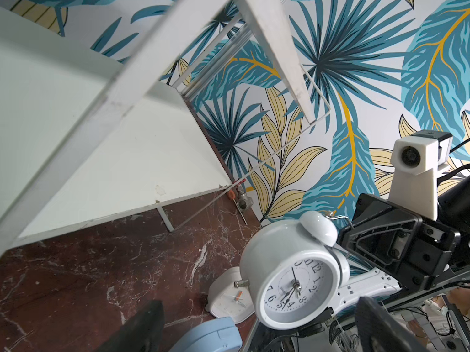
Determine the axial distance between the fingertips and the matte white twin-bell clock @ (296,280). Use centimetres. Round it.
7 centimetres
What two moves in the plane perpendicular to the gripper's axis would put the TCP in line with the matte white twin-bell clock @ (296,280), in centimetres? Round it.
right 3 centimetres and down 7 centimetres
